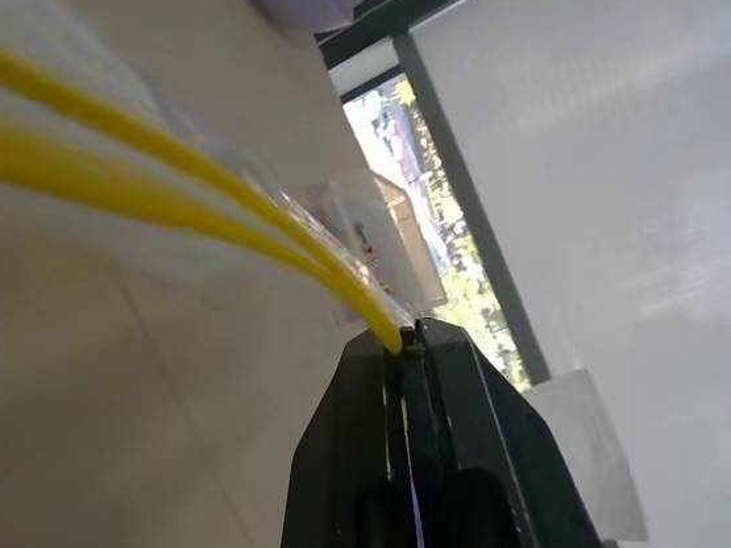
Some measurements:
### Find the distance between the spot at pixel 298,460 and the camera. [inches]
Around 2.6 in

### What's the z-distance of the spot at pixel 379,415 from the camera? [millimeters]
Around 68 mm

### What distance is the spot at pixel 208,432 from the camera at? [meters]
Around 0.178 m

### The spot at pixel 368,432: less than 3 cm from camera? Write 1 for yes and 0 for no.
0

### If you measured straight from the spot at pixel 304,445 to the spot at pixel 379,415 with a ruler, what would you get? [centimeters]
Around 1.1 cm

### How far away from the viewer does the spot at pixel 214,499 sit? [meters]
Around 0.169 m

